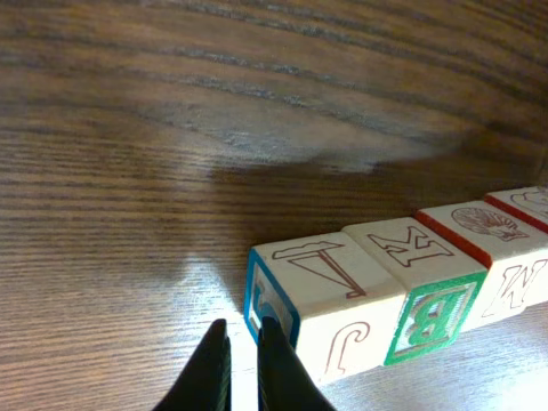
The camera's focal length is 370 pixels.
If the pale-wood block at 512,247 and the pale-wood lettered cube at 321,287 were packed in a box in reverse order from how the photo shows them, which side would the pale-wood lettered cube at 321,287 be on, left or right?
right
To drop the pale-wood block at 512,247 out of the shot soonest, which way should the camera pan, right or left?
left
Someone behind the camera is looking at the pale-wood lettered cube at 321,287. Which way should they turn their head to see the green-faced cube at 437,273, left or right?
right
